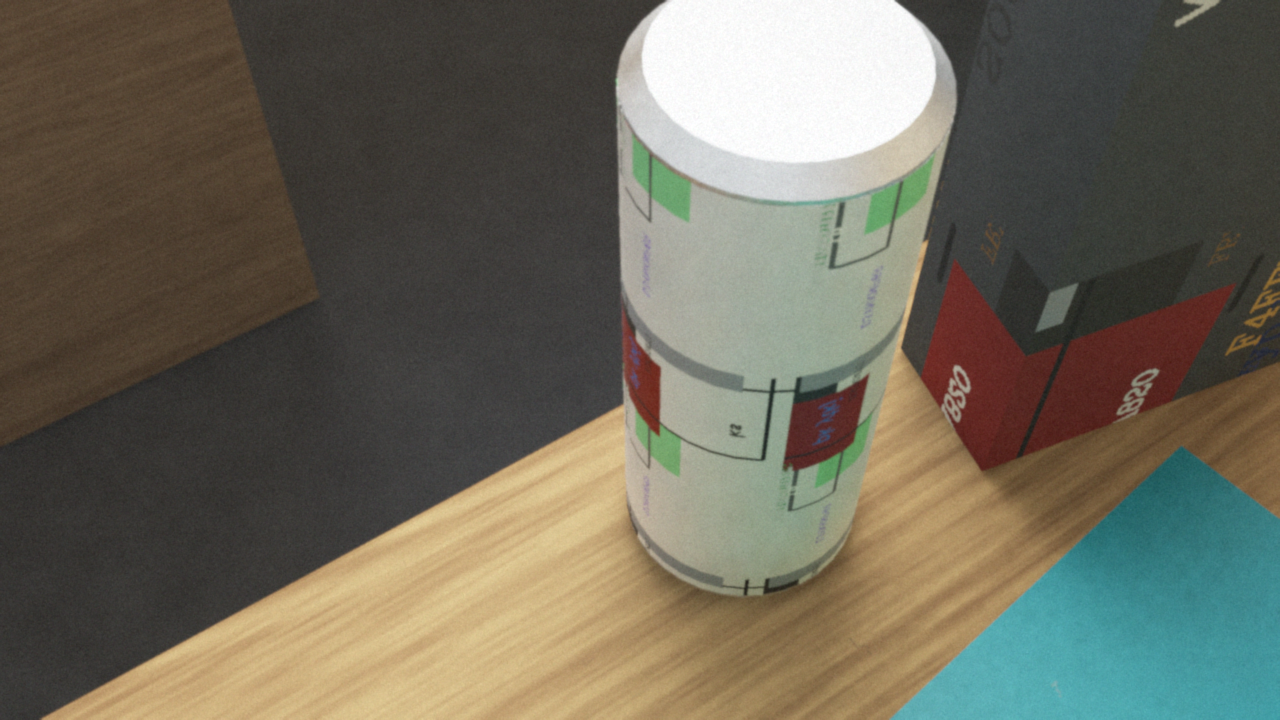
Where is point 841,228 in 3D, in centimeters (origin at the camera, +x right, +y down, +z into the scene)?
(3.0, -2.0, 19.8)

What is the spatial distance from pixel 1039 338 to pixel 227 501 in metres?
1.221

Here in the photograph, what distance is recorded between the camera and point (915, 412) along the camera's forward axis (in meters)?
0.327

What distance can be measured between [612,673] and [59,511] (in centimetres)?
123.6

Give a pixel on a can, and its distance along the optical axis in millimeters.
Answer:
(767, 270), 205 millimeters

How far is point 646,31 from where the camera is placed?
8.25 inches

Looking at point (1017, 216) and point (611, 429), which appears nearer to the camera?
point (1017, 216)

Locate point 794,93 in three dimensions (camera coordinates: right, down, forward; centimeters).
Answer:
(2.3, -4.0, 20.0)

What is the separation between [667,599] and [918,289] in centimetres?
9.5

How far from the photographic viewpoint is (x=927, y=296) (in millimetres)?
315

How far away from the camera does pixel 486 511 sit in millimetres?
311

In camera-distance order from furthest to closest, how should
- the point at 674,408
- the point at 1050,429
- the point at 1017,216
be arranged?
the point at 1050,429 > the point at 1017,216 > the point at 674,408

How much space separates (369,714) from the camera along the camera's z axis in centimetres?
28.2

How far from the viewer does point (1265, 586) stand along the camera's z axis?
29.9 centimetres

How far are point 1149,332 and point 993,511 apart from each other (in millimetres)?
54

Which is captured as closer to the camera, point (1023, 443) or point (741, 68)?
point (741, 68)

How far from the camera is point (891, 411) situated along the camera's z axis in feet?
1.075

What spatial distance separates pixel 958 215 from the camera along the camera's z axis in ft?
0.946
